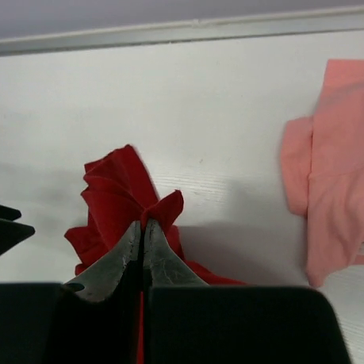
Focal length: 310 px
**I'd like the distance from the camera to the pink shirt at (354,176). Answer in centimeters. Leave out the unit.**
39.0

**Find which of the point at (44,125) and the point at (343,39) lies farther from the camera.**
point at (44,125)

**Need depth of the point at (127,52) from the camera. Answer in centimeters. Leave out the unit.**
56.1

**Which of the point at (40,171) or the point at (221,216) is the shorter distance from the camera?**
point at (221,216)

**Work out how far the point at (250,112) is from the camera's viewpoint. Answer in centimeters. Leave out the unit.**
47.5

